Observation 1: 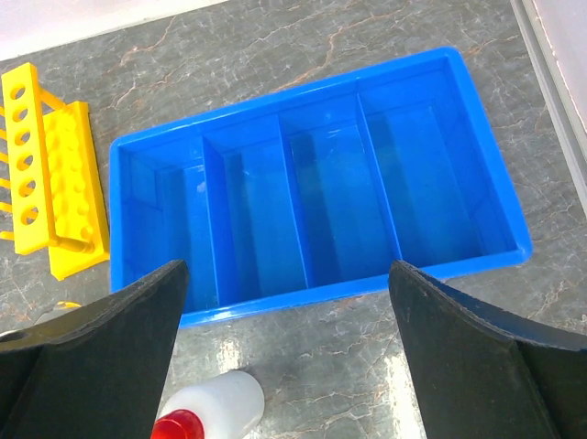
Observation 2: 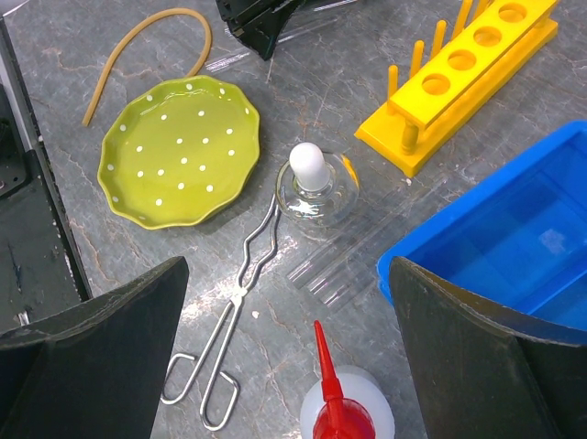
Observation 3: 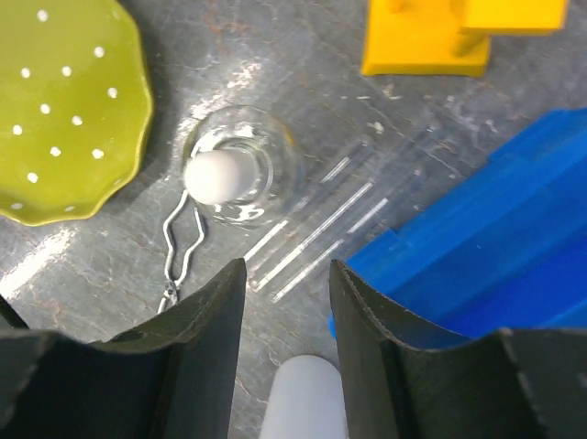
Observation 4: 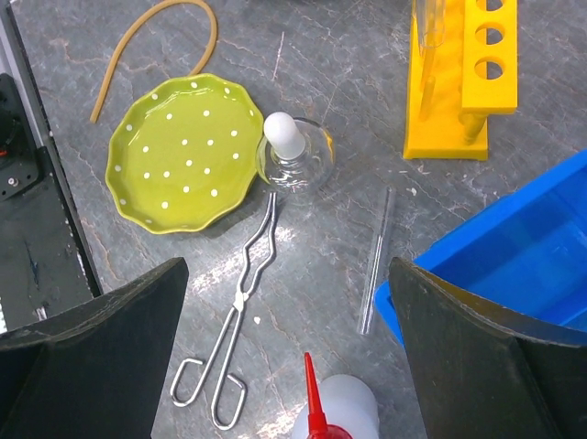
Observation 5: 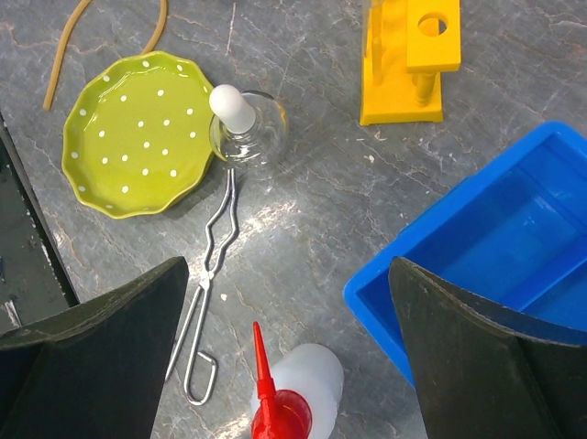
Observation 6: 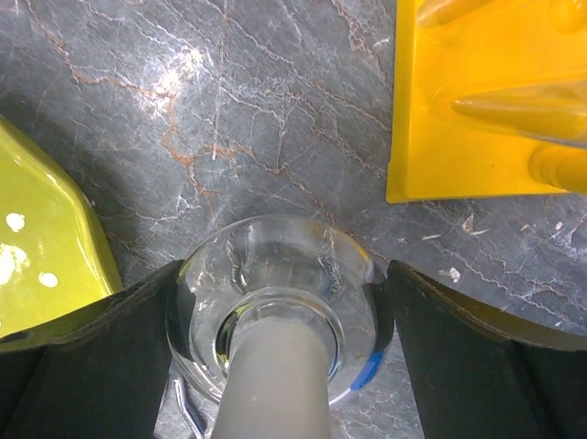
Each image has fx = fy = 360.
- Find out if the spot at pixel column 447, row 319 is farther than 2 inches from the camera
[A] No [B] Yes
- B
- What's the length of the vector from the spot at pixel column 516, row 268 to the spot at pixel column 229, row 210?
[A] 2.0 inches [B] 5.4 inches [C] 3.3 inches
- B
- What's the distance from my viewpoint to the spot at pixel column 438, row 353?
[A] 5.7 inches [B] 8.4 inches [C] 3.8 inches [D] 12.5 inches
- C
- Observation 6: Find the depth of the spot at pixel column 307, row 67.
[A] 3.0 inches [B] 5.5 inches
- B
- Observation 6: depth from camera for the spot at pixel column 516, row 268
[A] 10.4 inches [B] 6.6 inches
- B
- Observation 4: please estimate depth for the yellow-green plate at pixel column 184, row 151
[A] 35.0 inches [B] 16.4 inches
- B
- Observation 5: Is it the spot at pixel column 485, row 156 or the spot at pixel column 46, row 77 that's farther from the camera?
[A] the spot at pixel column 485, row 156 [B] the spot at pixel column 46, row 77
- B
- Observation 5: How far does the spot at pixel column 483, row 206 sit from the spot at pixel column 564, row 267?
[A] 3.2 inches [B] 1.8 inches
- A
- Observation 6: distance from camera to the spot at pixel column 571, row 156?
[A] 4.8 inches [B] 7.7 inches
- A
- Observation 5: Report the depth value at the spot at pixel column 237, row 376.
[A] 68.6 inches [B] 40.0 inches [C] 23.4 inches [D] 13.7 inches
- D
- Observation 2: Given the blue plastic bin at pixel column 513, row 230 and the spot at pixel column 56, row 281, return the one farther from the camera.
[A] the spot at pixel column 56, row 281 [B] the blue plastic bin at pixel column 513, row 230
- A
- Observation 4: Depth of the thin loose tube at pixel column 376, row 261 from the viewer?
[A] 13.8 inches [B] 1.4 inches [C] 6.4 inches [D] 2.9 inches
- A
